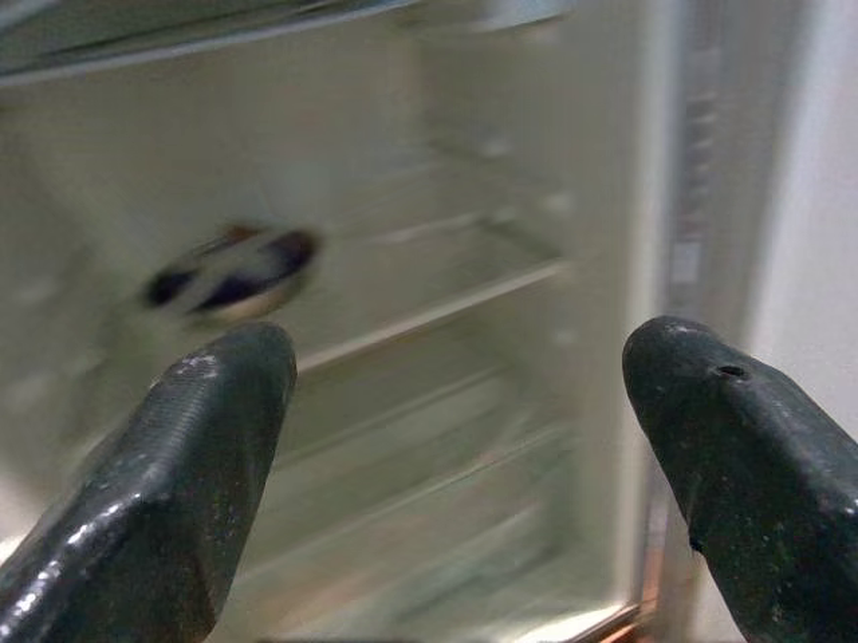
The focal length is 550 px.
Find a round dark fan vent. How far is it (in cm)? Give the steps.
Location: (227, 269)
Edges: (178, 313), (311, 230)
Span in pixels = √((311 − 178)² + (313 − 230)²) = 157 px
True span ≈ 14.8 cm
Distance from the camera = focal length × true span / span in pixels = 550 × 14.8 / 157 = 51.8 cm
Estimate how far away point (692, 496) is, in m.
0.08
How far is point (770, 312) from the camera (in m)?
0.30
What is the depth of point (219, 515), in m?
0.07
